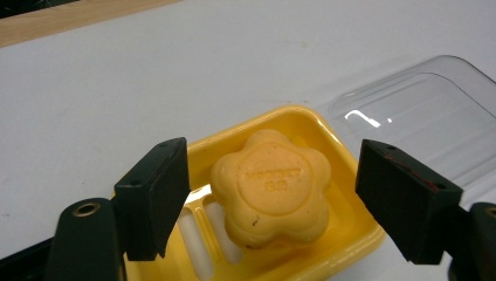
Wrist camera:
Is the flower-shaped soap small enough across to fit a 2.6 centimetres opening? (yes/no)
No
